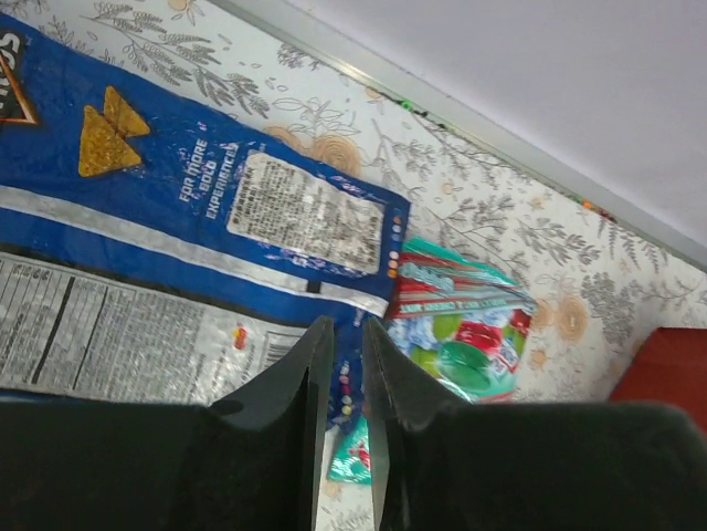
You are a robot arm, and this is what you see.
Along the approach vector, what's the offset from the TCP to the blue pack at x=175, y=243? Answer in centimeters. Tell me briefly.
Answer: The axial distance from the jaws to the blue pack at x=175, y=243 is 7.6 cm.
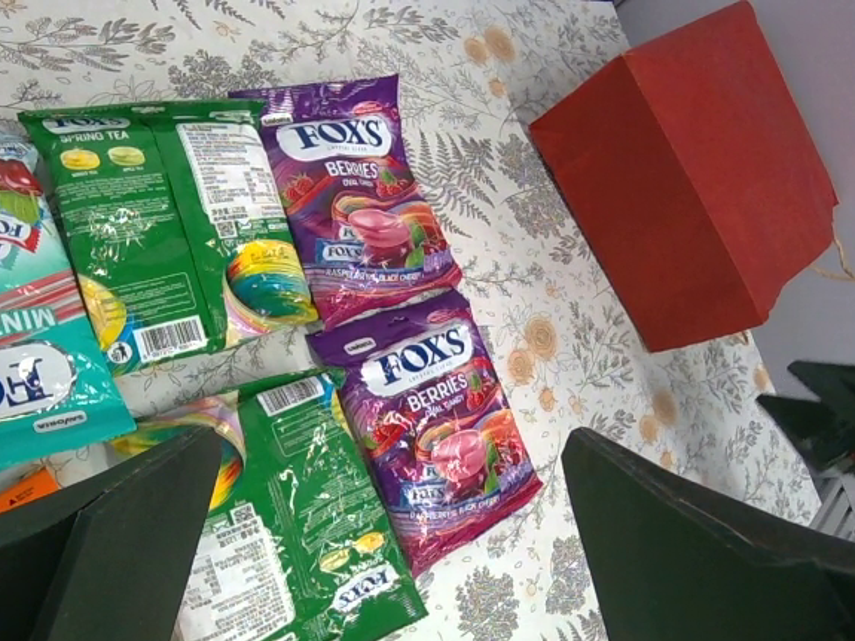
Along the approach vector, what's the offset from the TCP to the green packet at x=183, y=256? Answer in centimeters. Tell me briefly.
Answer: The axial distance from the jaws to the green packet at x=183, y=256 is 17.5 cm.
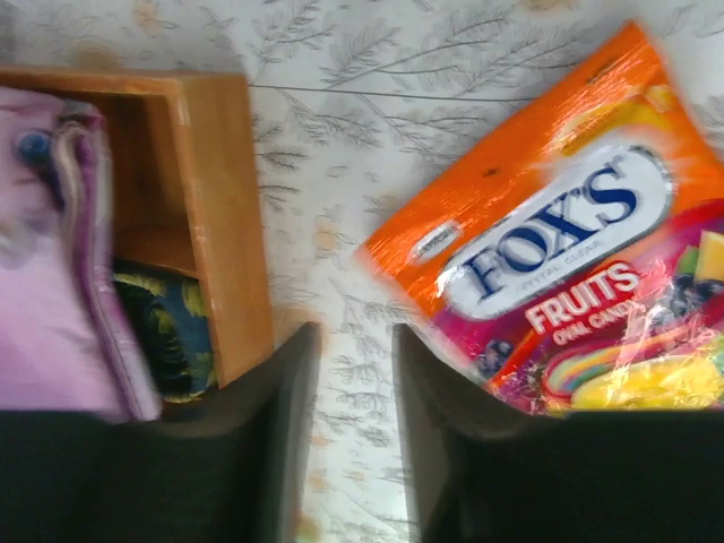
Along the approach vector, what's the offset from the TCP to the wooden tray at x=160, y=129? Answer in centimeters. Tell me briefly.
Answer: The axial distance from the jaws to the wooden tray at x=160, y=129 is 13.5 cm.
